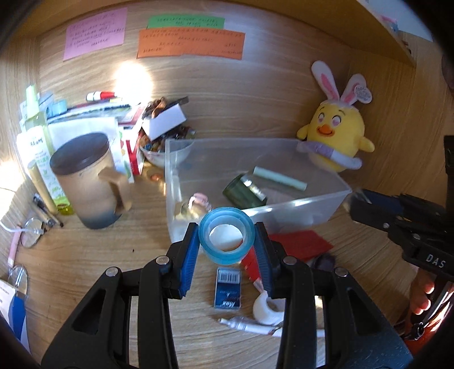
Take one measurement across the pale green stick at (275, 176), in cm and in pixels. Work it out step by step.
Actual size ~ 10.7 cm
Endpoints: (253, 169), (306, 187)
Apparent size = sqrt((306 - 253)**2 + (187 - 169)**2) = 56 px
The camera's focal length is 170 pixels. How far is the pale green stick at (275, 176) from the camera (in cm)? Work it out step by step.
Distance = focal length * actual size / apparent size = 170 * 10.7 / 56 = 32.5 cm
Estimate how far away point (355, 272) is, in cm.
18.2
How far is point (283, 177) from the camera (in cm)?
31.7
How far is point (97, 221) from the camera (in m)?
0.185
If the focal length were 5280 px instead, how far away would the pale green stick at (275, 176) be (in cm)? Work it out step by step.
Distance = focal length * actual size / apparent size = 5280 * 10.7 / 56 = 1008.9 cm
